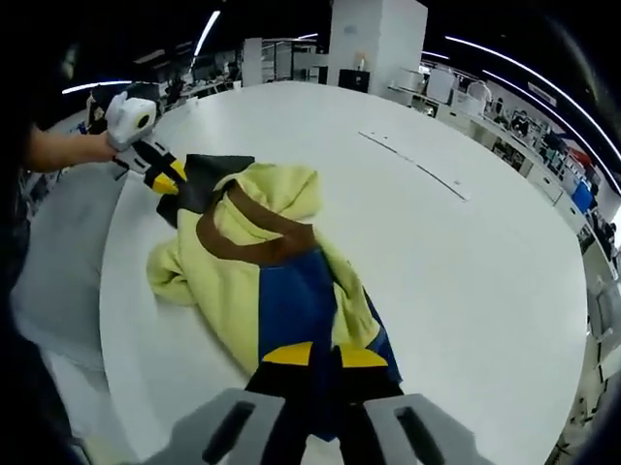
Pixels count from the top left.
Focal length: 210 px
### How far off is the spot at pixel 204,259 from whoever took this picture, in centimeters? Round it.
About 15 cm.

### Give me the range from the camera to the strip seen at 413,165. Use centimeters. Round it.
About 34 cm.

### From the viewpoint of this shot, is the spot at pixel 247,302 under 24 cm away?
Yes.

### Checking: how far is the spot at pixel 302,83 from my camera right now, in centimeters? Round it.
About 118 cm.

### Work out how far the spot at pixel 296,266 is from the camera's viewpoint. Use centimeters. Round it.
About 15 cm.

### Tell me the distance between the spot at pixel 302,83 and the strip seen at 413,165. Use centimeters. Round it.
About 141 cm.

